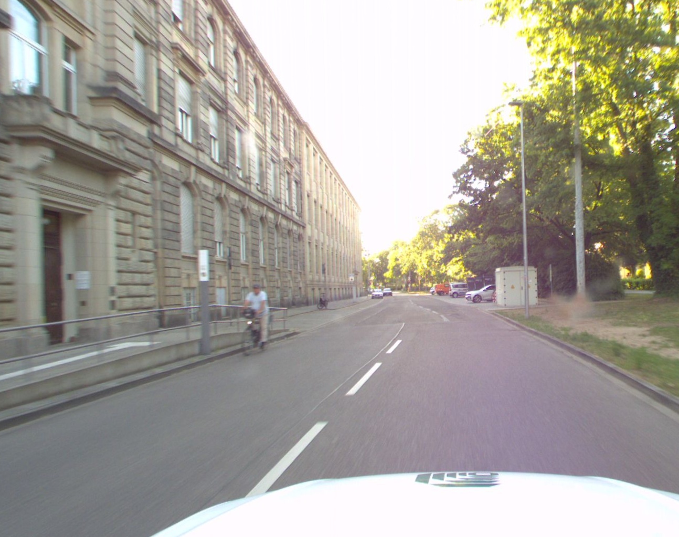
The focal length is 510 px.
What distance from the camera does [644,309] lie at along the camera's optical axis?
56.3 ft

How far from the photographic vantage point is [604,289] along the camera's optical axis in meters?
29.2

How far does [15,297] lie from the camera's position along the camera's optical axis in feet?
38.8

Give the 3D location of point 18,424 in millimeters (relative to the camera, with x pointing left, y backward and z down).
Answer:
(3819, -7294, 1923)

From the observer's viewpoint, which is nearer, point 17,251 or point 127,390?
point 127,390

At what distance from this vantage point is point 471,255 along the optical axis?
210 feet

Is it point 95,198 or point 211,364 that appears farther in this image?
point 95,198

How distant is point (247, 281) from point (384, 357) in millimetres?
20013

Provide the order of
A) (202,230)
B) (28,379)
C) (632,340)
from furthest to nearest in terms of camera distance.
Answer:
(202,230), (632,340), (28,379)

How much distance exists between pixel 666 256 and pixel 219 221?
20.9m

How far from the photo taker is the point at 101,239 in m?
14.6

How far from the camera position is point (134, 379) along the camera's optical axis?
973 cm

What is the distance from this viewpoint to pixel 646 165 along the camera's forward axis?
62.8ft

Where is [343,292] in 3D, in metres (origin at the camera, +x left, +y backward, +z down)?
(-1.23, -67.67, 3.07)

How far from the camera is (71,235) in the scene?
14556 millimetres

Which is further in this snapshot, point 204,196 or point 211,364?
point 204,196

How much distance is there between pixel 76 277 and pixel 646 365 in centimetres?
1333

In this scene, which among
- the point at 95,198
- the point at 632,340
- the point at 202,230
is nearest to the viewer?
the point at 632,340

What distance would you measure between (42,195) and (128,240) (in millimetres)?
3369

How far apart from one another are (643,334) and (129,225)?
14436 mm

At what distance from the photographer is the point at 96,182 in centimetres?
1452

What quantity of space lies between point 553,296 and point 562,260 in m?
3.20

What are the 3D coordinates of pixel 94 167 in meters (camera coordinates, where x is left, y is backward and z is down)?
(5.78, -14.30, -2.44)
